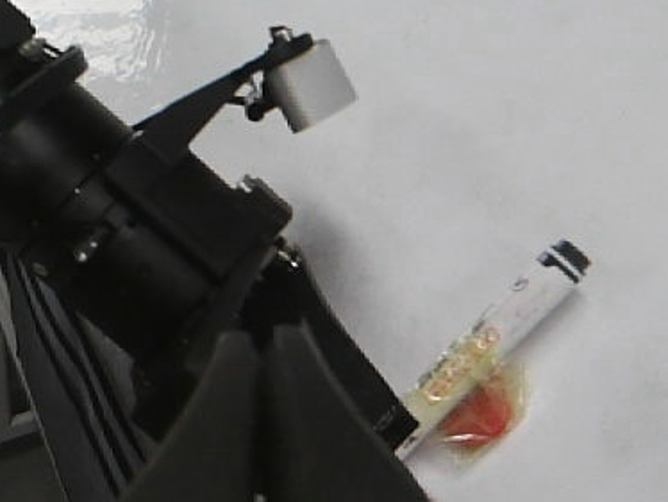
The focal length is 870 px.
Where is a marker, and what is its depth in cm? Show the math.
Pixel: (563, 265)
Endpoints: (413, 417), (579, 250)
Size in the image = √((579 - 413)² + (417 - 250)²) = 235 px
Physical size ≈ 8.6 cm
Distance = focal length × physical size / size in the image = 870 × 8.6 / 235 = 31.8 cm
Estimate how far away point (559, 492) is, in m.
0.287
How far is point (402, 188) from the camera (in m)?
0.378
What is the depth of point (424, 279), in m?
0.350
